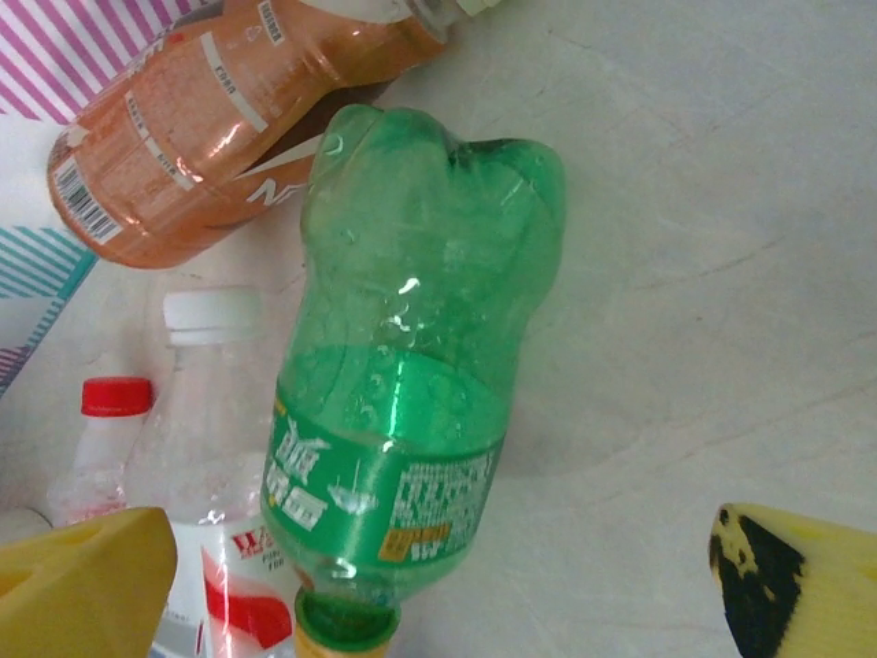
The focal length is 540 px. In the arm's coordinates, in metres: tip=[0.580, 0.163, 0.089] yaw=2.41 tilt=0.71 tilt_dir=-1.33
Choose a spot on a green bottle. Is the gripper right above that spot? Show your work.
Green bottle: pixel (413, 399)
Spot straight below the gripper: (583, 441)
Error right in the image ≈ -0.017 m
Error up in the image ≈ 0.019 m
Image right, in the arm's axes = (cos(yaw), sin(yaw)) = (cos(2.41), sin(2.41)) = (-0.744, 0.668)
Image up, in the arm's axes = (-sin(yaw), cos(yaw)) = (-0.668, -0.744)
Move = error right × image right + error up × image up = -0.017 × (-0.744, 0.668) + 0.019 × (-0.668, -0.744) = (0.000, -0.025) m
Goal = tip + move = (0.580, 0.163) + (0.000, -0.025) = (0.580, 0.138) m
Distance to move = √(0.000² + (-0.025)²) = 0.025 m
Lined up (within 0.02 m)? 0.025 ≥ 0.02, so no
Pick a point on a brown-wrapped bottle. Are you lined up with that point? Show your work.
Brown-wrapped bottle: pixel (218, 110)
Spot straight below the gripper: (583, 441)
Error right in the image ≈ -0.082 m
Error up in the image ≈ 0.092 m
Image right, in the arm's axes = (cos(yaw), sin(yaw)) = (cos(2.41), sin(2.41)) = (-0.744, 0.668)
Image up, in the arm's axes = (-sin(yaw), cos(yaw)) = (-0.668, -0.744)
Move = error right × image right + error up × image up = -0.082 × (-0.744, 0.668) + 0.092 × (-0.668, -0.744) = (0.000, -0.123) m
Goal = tip + move = (0.580, 0.163) + (0.000, -0.123) = (0.580, 0.040) m
Distance to move = √(0.000² + (-0.123)²) = 0.123 m
Lined up (within 0.02 m)? 0.123 ≥ 0.02, so no
